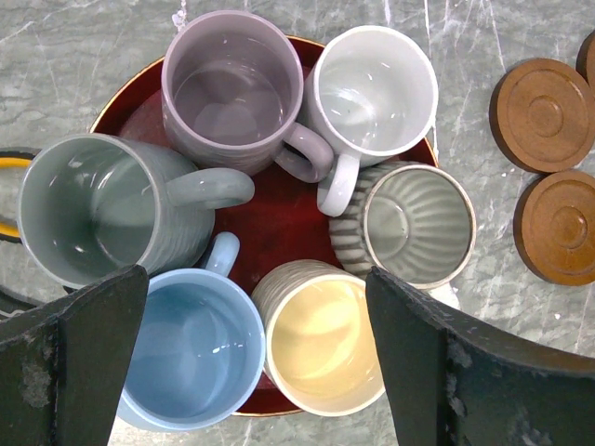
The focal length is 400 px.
### Determine whether pixel 56,258 is positioned farther from the camera than the dark-red tray @ 277,214.
No.

### Which one is closer to the lens, pixel 547,342 or pixel 28,203, in this image?
pixel 28,203

### Depth estimate for pixel 497,44, please.
40.0 centimeters, roughly.

